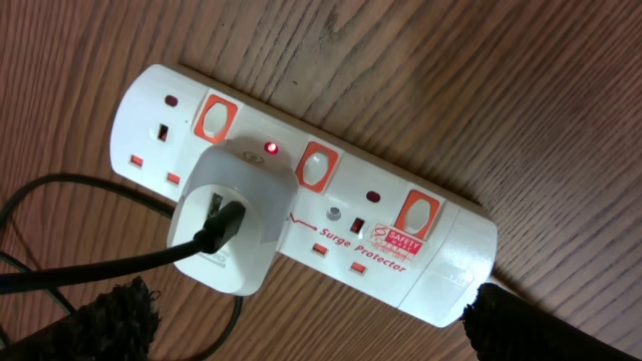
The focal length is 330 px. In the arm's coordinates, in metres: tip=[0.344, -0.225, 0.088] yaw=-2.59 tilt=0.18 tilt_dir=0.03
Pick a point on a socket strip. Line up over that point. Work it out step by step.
Socket strip: pixel (382, 230)
Going straight down, the gripper lands at: (339, 205)
Gap right in the picture ≈ 0.021 m
Gap up in the picture ≈ -0.011 m
Picture right, in the arm's axes = (cos(yaw), sin(yaw)) = (cos(-2.59), sin(-2.59)) = (-0.852, -0.524)
Picture up, in the arm's axes = (-sin(yaw), cos(yaw)) = (0.524, -0.852)
Move = gap right × picture right + gap up × picture up = 0.021 × (-0.852, -0.524) + (-0.011) × (0.524, -0.852) = (-0.024, -0.002) m
New position = tip + move = (0.344, -0.225) + (-0.024, -0.002) = (0.320, -0.227) m
Length of the move = √((-0.024)² + (-0.002)²) = 0.024 m
Lined up before moving (within 0.02 m)? 0.024 ≥ 0.02, so no
